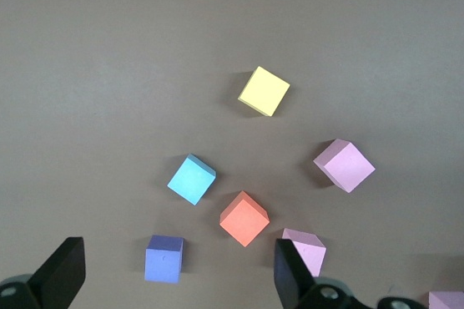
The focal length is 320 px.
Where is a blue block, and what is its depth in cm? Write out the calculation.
Pixel: (194, 177)
Endpoints: (180, 196), (204, 163)
Size in pixels = √((204 − 180)² + (196 − 163)²) = 41 px
Actual size ≈ 6.9 cm
Depth = focal length × actual size / size in pixels = 320 × 6.9 / 41 = 53.9 cm
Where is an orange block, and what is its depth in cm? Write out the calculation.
Pixel: (244, 218)
Endpoints: (230, 234), (257, 204)
Size in pixels = √((257 − 230)² + (234 − 204)²) = 40 px
Actual size ≈ 7.1 cm
Depth = focal length × actual size / size in pixels = 320 × 7.1 / 40 = 56.8 cm
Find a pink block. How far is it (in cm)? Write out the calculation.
Pixel: (342, 162)
Endpoints: (327, 147), (360, 182)
Size in pixels = √((360 − 327)² + (182 − 147)²) = 48 px
Actual size ≈ 8.1 cm
Depth = focal length × actual size / size in pixels = 320 × 8.1 / 48 = 54.0 cm
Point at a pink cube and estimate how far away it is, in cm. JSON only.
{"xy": [446, 304], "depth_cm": 57.0}
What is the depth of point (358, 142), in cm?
59.2
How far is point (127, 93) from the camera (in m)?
0.604
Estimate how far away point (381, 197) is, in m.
0.599
